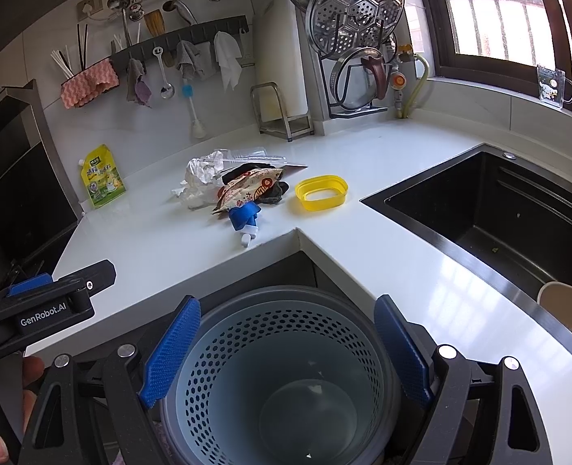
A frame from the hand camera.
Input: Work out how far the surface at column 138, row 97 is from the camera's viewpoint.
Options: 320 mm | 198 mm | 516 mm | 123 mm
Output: 516 mm
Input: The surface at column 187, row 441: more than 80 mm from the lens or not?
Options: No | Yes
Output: Yes
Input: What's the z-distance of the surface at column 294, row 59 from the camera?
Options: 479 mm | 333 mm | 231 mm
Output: 479 mm
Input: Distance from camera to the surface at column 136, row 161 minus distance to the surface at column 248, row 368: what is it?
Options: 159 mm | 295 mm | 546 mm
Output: 295 mm
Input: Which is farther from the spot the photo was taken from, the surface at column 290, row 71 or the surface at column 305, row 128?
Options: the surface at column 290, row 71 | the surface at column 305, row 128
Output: the surface at column 305, row 128
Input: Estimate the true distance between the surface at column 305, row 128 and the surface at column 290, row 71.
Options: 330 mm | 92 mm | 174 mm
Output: 174 mm
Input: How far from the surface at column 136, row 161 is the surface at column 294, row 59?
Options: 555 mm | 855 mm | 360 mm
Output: 555 mm
